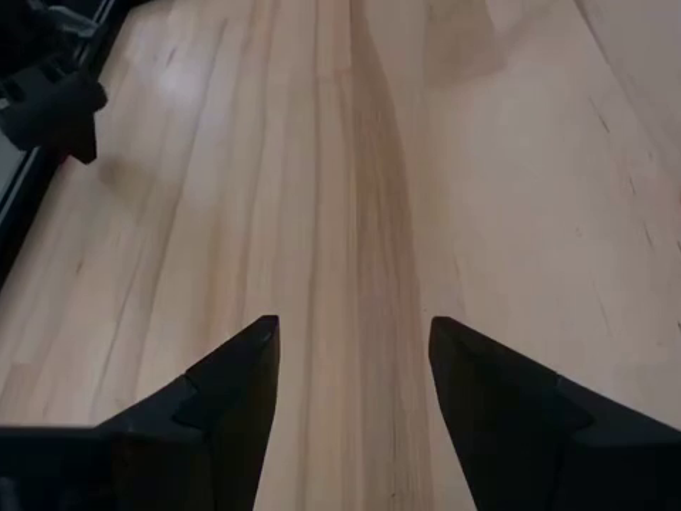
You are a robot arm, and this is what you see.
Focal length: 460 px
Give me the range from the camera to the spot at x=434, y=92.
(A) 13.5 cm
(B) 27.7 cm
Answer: B
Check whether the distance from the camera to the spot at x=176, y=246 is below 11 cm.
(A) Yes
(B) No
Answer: B
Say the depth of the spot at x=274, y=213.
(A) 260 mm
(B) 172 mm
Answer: A
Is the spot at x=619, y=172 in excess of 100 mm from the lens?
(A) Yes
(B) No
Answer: A
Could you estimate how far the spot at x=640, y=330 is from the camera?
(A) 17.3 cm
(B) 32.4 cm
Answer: A
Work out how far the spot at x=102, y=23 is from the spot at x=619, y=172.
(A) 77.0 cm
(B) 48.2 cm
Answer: B
